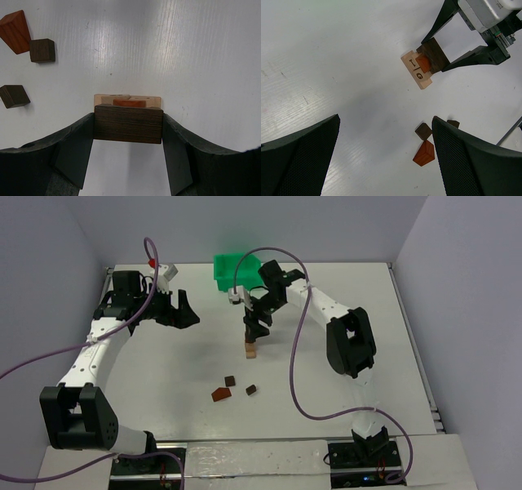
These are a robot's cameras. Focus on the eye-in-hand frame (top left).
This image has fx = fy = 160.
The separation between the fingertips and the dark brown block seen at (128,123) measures 1.4 centimetres.
